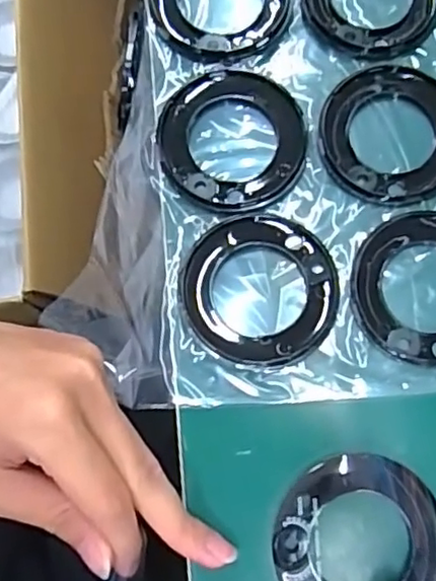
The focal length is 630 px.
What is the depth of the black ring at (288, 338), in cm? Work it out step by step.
Edge pixels: (180, 290), (339, 291)
Physical size ≈ 7.9 cm
Apparent size = sqrt((339 - 180)^2 + (291 - 290)^2) = 159 px
Distance from the camera = focal length * physical size / apparent size = 630 * 7.9 / 159 = 31.3 cm
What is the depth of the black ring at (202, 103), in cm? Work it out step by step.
Edge pixels: (156, 141), (306, 141)
Physical size ≈ 7.9 cm
Apparent size = 306 - 156 = 150 px
Distance from the camera = focal length * physical size / apparent size = 630 * 7.9 / 150 = 33.2 cm
